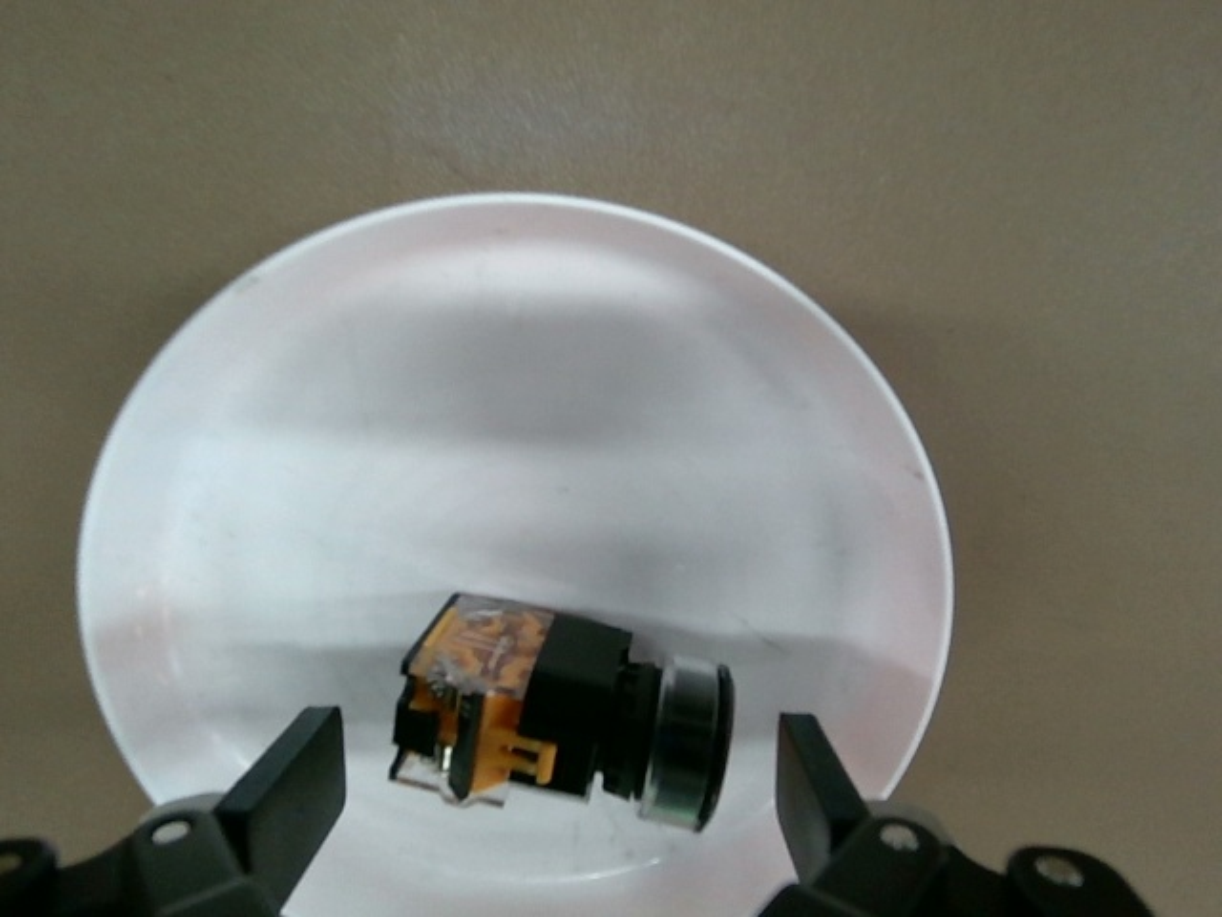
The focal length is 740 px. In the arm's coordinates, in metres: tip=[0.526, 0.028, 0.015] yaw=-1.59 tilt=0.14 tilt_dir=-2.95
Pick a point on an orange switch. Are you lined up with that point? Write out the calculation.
Orange switch: at (552, 717)
Going straight down, the gripper lands at: (566, 730)
Error right in the image: about -0.001 m
Error up in the image: about 0.015 m
Image right, in the arm's axes = (cos(yaw), sin(yaw)) = (cos(-1.59), sin(-1.59)) = (-0.019, -1.000)
Image up, in the arm's axes = (-sin(yaw), cos(yaw)) = (1.000, -0.019)
Move = error right * image right + error up * image up = -0.001 * (-0.019, -1.000) + 0.015 * (1.000, -0.019) = (0.015, 0.001) m
New position = tip + move = (0.526, 0.028) + (0.015, 0.001) = (0.541, 0.029) m
Distance to move = sqrt(0.015^2 + 0.001^2) = 0.015 m
Lined up (within 0.02 m)? 0.015 < 0.02, so yes
